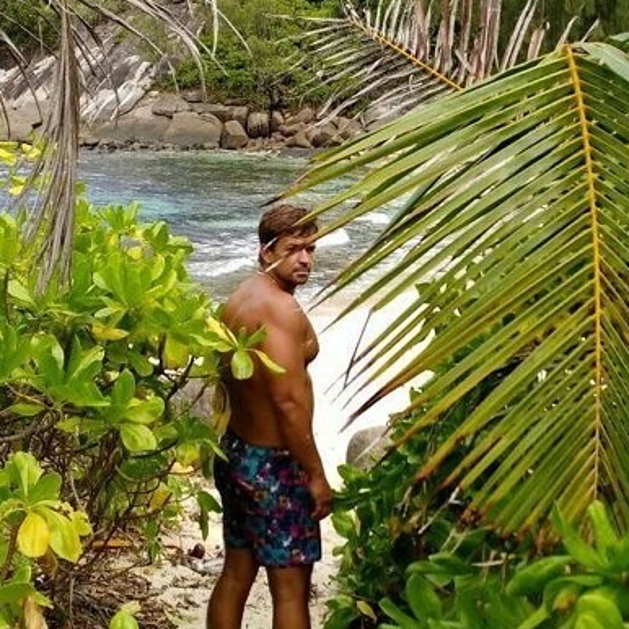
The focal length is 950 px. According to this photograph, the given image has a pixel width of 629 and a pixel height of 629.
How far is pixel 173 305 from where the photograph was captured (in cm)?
241

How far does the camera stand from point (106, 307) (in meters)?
2.41

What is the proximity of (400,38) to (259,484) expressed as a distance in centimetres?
137

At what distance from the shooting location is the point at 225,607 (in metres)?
2.96

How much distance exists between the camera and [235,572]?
9.74ft

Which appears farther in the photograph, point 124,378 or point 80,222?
point 80,222

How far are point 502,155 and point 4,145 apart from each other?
2.46 meters

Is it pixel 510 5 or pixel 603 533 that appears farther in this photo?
pixel 510 5

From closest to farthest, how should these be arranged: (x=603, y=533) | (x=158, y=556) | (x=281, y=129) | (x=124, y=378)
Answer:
(x=603, y=533) → (x=124, y=378) → (x=158, y=556) → (x=281, y=129)

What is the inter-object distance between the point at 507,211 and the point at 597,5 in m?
27.0

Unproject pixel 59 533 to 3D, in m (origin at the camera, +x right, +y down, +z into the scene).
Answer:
(-0.44, 0.38, 1.68)

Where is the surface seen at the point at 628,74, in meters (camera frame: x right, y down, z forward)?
(0.40, -0.31, 1.20)

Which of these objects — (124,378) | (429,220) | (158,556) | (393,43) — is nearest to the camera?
(429,220)

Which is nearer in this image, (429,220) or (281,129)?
(429,220)

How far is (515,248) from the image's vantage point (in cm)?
124

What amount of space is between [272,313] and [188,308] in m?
0.44

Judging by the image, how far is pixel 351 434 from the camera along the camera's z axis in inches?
233

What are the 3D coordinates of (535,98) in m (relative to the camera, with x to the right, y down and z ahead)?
(0.31, -0.30, 1.29)

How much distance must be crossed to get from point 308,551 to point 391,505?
45 cm

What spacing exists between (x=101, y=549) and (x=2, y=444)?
0.85 m

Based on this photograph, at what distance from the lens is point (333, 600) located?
2.84 meters

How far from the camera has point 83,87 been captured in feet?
6.19

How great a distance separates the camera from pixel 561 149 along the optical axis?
4.16 ft
